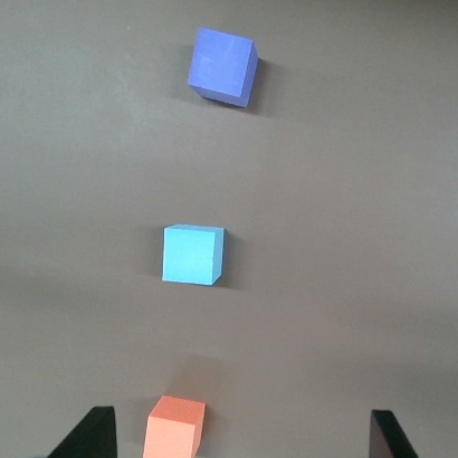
What distance separates the blue block at pixel (193, 254) from the camera? Answer in a sentence. It's roughly 0.487 m from the lens.
which is deeper the purple block at pixel (220, 65) or the orange block at pixel (175, 432)
Answer in a sentence. The orange block is more distant.
distance from the purple block at pixel (220, 65) to the blue block at pixel (193, 254)? Tell me briefly. Straight line: 0.205 m.
The blue block at pixel (193, 254): how wide? Tell me briefly. 0.069 m or so.
